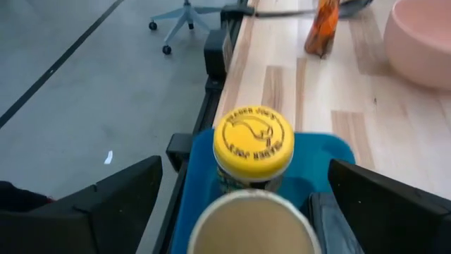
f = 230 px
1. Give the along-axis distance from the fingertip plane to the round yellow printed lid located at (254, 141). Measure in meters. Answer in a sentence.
In the pointing direction, the distance still to close between the jaws and the round yellow printed lid located at (254, 141) is 0.027 m.
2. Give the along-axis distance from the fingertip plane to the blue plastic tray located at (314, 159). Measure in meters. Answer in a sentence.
In the pointing direction, the distance still to close between the jaws and the blue plastic tray located at (314, 159) is 0.079 m.
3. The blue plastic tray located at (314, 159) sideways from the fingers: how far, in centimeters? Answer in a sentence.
With respect to the gripper tips, the lateral displacement of the blue plastic tray located at (314, 159) is 6.5 cm right.
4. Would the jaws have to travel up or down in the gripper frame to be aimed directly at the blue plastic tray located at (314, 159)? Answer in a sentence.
To aim directly at the blue plastic tray located at (314, 159), the end effector must shift, in its own frame, down.
